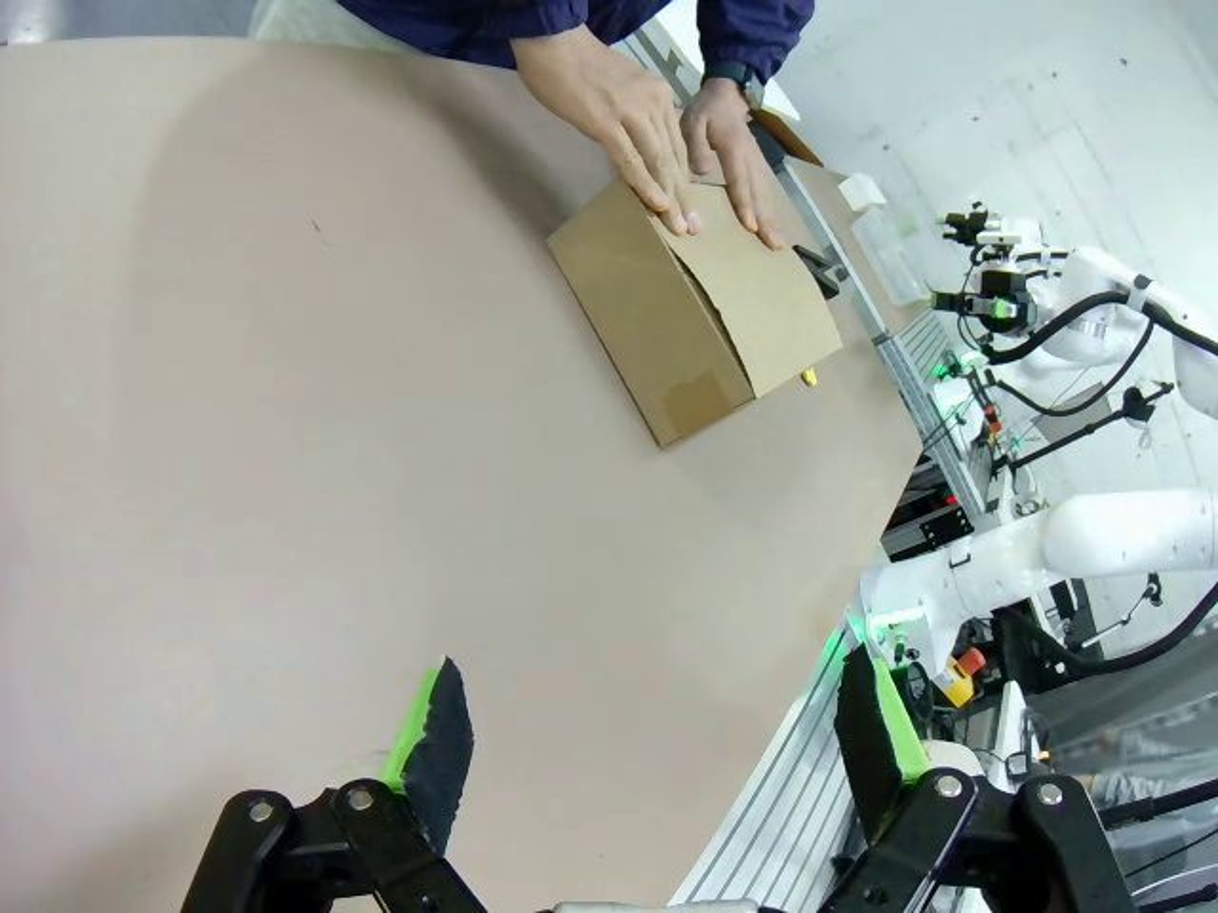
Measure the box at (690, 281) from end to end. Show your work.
True size ≈ 14.3 cm
Endpoints: (653, 214), (756, 398)
Size in pixels = sqrt((756 - 653)^2 + (398 - 214)^2) = 211 px
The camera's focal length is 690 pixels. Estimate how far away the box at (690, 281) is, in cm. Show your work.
Depth = focal length * true size / size in pixels = 690 * 14.3 / 211 = 46.8 cm
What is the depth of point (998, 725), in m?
1.046
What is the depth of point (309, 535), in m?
0.288
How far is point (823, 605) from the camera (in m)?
0.587
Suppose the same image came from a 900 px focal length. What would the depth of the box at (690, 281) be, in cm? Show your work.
Depth = focal length * true size / size in pixels = 900 * 14.3 / 211 = 61.0 cm
